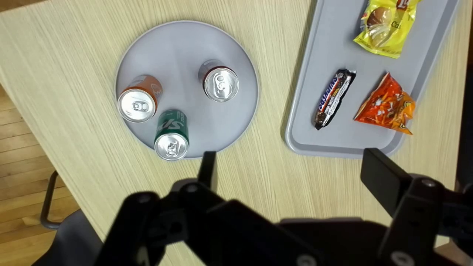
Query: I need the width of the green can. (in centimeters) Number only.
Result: 5.2
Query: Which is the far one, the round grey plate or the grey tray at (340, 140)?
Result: grey tray
